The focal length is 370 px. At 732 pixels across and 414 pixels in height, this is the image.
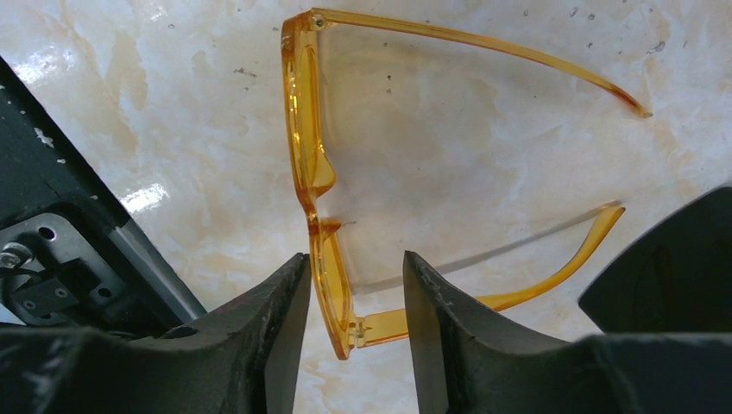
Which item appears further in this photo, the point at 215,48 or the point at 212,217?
the point at 212,217

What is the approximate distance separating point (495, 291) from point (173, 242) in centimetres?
17.5

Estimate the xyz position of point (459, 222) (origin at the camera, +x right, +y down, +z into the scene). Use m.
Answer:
(0.047, 0.006, 0.187)

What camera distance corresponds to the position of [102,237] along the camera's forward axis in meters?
0.186

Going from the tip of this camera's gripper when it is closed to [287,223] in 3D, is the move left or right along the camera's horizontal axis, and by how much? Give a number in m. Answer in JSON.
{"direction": "left", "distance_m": 0.036}

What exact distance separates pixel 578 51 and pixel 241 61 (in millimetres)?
136

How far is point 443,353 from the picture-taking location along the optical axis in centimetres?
7.3

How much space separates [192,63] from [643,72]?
0.605ft

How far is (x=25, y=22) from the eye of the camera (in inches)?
5.55

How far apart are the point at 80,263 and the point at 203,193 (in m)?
0.077

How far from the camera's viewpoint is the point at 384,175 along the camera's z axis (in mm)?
174

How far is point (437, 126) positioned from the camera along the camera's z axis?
163 mm

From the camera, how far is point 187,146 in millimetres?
166

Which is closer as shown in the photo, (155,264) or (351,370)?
(155,264)

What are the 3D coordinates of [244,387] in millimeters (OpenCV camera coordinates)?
(-21, 30, 63)

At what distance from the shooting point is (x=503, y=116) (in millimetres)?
161

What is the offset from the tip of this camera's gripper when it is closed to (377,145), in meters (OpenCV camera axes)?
(0.009, -0.049, 0.018)

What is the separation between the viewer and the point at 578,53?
0.489 ft

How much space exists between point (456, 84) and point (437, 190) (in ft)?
0.161

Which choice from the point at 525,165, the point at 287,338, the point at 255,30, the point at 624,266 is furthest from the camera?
the point at 624,266

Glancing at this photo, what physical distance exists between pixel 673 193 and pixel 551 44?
0.102 m

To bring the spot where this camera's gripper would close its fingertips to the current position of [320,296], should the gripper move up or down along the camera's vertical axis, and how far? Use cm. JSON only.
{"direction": "down", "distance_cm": 2.3}

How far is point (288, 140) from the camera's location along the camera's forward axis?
165 mm

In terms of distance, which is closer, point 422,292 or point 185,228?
point 422,292

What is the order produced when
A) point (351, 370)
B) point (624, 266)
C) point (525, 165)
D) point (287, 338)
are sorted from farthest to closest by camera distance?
point (351, 370) → point (624, 266) → point (525, 165) → point (287, 338)

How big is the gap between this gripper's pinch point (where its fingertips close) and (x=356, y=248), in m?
0.045

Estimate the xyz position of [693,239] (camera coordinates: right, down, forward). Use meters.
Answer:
(0.157, 0.014, 0.177)
